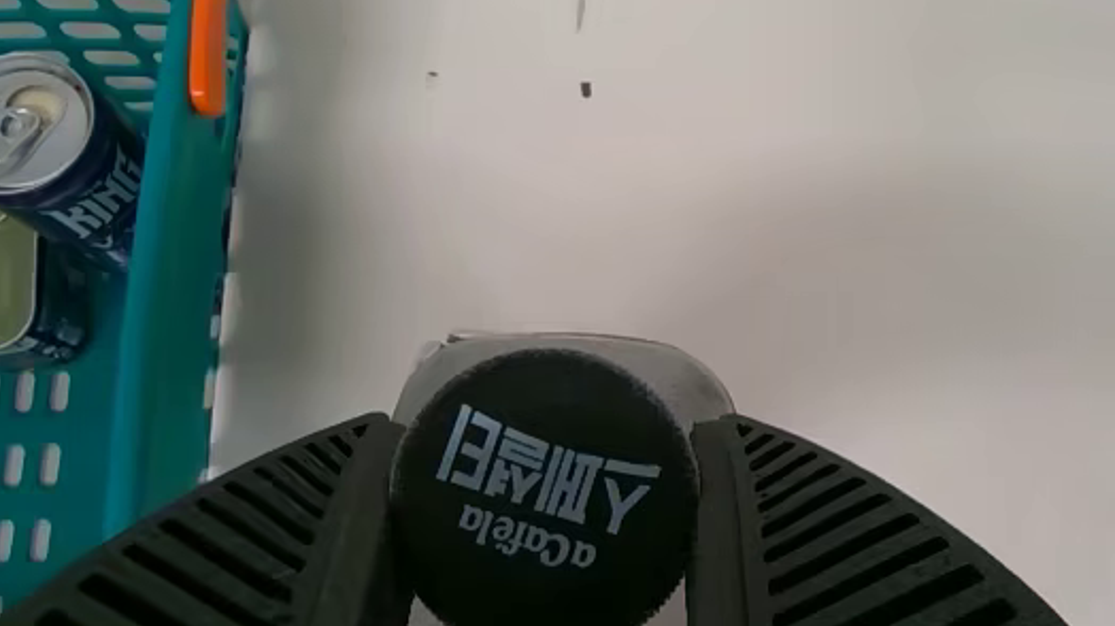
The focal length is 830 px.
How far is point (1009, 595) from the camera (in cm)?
8.4
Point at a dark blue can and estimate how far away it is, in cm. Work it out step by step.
Location: (43, 150)
Endpoints: (14, 216), (90, 90)
Apparent span = √((90 - 14)² + (216 - 90)²) = 147 px
True span ≈ 5.2 cm
Depth = focal length × true span / apparent span = 830 × 5.2 / 147 = 29.4 cm
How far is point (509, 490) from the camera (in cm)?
10.3
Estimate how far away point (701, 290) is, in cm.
30.2
